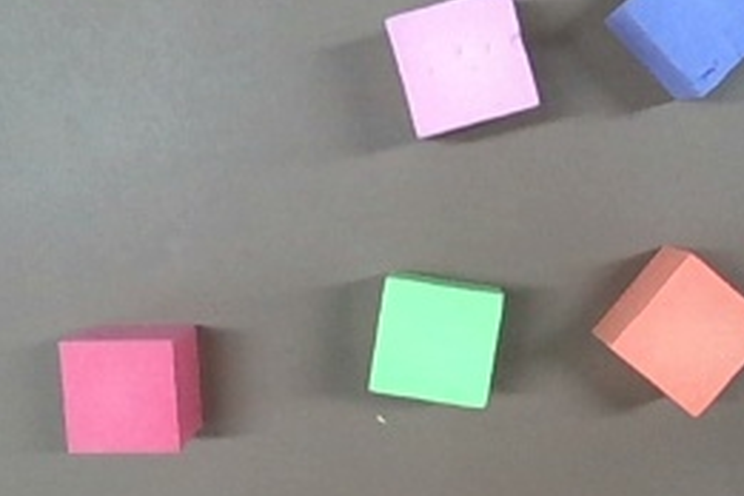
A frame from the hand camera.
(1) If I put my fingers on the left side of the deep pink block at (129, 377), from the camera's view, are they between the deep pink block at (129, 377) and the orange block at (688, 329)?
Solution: no
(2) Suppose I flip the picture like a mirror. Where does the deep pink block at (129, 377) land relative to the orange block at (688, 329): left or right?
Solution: right
